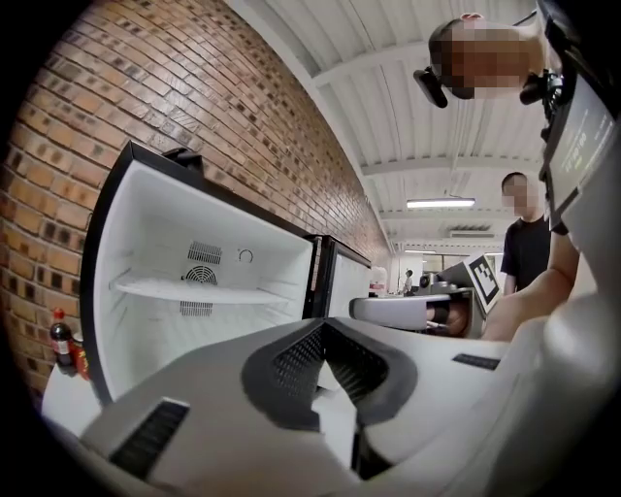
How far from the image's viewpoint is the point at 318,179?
3.457 ft

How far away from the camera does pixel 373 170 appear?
7.261 ft

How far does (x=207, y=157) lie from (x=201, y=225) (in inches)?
13.44

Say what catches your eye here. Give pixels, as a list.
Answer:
- dark bottle (60, 340)

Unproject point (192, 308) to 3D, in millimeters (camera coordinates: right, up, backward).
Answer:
(-336, -163, -289)

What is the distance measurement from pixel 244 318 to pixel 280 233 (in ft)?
1.079

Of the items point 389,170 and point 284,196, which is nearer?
point 284,196

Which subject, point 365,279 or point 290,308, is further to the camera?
point 365,279

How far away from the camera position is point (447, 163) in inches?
65.50

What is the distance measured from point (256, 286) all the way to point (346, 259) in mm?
308

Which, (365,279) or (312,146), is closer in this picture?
(365,279)

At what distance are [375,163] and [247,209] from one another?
2.568 meters

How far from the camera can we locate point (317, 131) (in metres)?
1.016

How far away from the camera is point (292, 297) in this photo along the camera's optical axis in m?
0.359

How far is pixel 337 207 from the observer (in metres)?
1.336

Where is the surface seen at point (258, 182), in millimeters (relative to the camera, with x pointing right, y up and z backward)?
(-296, 293, -615)

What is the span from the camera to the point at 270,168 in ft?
2.176

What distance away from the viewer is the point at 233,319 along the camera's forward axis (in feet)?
1.255
